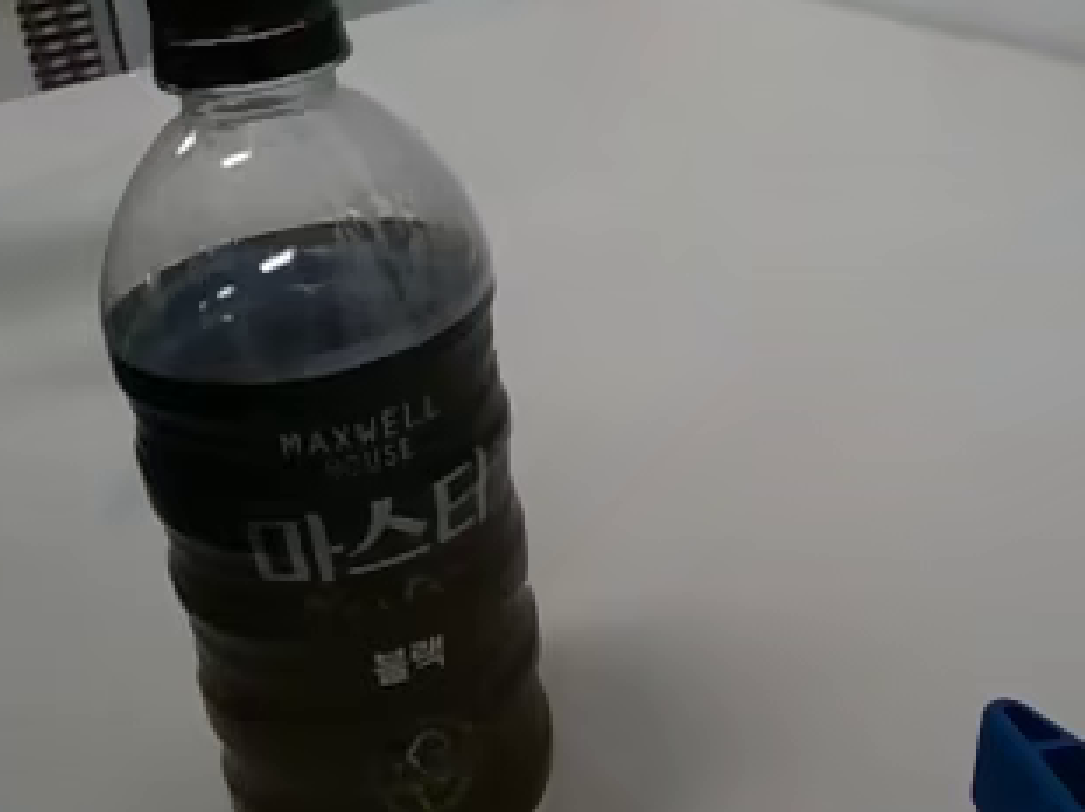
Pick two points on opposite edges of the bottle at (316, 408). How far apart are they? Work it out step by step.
Real span: about 6.3 cm
Opposite edges: (141, 457), (496, 359)
Span in pixels = sqrt((496 - 141)^2 + (457 - 359)^2) = 368 px
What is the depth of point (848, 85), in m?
0.705
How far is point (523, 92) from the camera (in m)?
0.764
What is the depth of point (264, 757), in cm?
25.7
